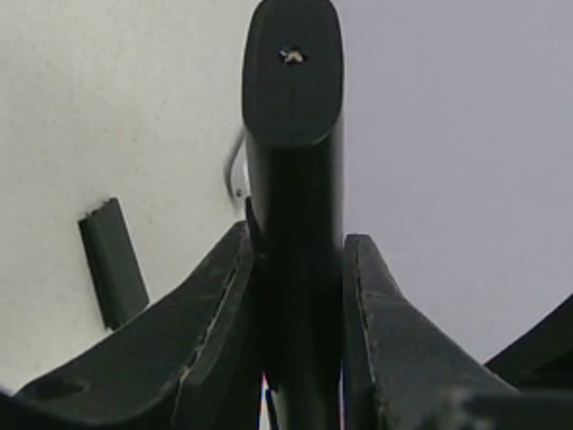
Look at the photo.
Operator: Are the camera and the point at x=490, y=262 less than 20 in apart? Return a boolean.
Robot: False
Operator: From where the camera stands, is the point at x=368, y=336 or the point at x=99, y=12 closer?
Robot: The point at x=368, y=336.
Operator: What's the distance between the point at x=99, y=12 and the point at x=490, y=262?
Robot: 21.3 in.
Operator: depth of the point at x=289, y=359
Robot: 5.0 in.
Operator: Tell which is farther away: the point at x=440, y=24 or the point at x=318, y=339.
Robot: The point at x=440, y=24.
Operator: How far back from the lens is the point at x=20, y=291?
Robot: 13.2 in.
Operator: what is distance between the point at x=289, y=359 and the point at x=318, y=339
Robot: 0.3 in.
